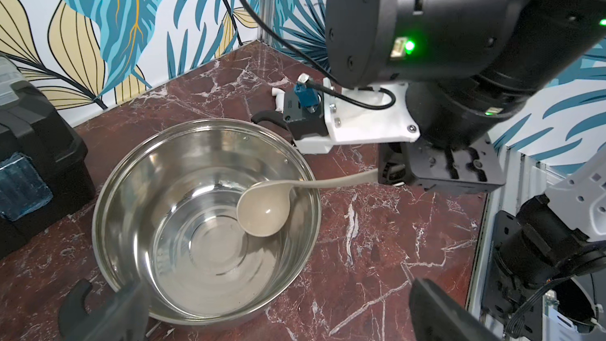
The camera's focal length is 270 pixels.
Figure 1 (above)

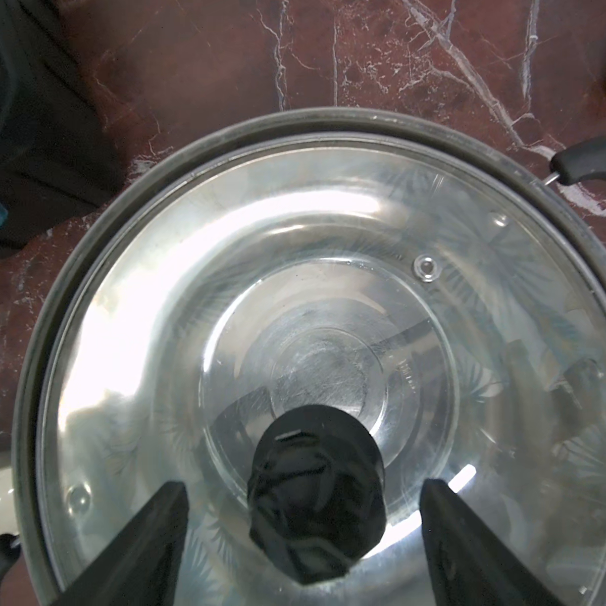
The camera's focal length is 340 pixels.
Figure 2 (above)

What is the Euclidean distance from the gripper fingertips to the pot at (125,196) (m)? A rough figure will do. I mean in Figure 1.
0.31

